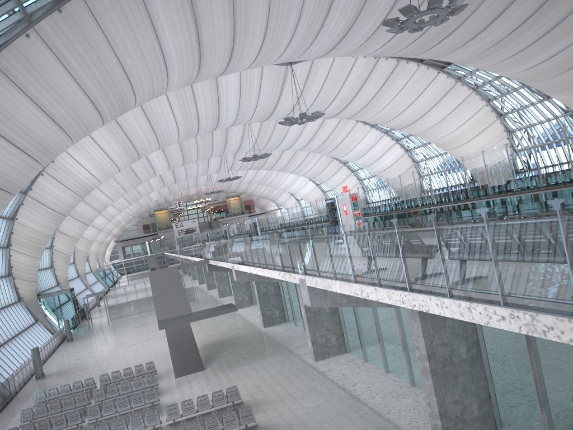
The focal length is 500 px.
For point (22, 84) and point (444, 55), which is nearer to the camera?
point (22, 84)

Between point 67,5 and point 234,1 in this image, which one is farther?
point 234,1

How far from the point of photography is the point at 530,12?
103 ft

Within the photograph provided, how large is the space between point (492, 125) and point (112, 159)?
37649mm

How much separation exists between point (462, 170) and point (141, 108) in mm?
30504

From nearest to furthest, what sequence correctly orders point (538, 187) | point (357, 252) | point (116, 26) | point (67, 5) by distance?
1. point (357, 252)
2. point (538, 187)
3. point (67, 5)
4. point (116, 26)

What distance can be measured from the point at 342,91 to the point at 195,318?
31237 mm

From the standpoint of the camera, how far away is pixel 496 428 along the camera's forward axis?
507 inches

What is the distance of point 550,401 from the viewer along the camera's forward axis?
10932 millimetres

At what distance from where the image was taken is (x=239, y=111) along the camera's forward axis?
46.1 metres

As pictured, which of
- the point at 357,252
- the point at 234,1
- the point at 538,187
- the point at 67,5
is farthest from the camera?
the point at 234,1

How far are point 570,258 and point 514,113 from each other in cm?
5030

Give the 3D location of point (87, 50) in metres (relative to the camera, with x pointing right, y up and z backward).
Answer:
(-9.07, 7.47, -22.56)

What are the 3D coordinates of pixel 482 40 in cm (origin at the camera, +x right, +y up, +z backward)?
(1339, 1193, -3396)

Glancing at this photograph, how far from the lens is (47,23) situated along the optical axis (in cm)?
2054

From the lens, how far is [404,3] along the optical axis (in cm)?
2907

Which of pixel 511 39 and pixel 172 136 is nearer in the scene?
pixel 511 39

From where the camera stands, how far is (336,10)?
92.2 ft

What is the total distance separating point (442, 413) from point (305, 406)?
570 cm

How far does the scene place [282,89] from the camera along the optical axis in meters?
44.8

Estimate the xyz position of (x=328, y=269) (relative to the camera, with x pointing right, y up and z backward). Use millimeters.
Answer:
(857, -1096, -10068)

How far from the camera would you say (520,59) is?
35873 millimetres

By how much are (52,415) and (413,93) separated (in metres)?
40.9
